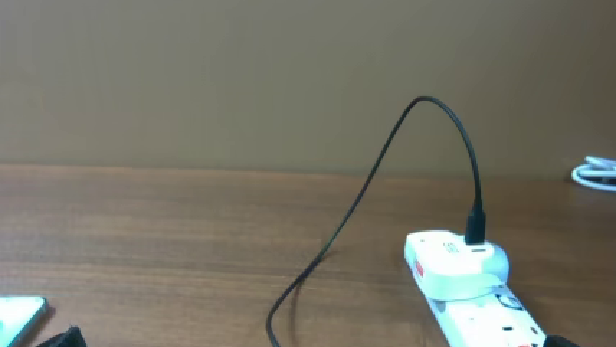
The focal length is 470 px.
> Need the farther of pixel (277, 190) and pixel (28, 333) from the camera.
pixel (277, 190)
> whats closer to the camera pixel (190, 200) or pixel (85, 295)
pixel (85, 295)
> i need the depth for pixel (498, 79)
590 millimetres
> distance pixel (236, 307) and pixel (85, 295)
133 millimetres
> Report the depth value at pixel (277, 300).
396 millimetres
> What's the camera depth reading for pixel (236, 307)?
388 millimetres
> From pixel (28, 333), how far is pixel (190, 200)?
239 millimetres
